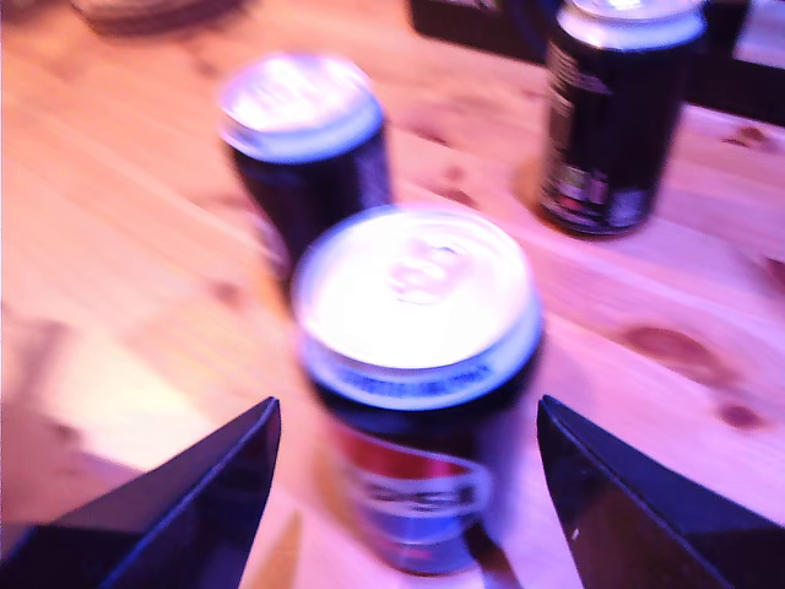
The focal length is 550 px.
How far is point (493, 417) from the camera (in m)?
0.128
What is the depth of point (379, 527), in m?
0.171
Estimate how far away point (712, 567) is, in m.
0.071
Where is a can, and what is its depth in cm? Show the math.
Position in the image: (418, 313)
Edges: (333, 415), (537, 353)
Size in pixels = √((537 - 333)² + (415 - 353)²) = 213 px
Real size ≈ 5.0 cm
Depth = focal length · real size / size in pixels = 550 · 5.0 / 213 = 12.9 cm
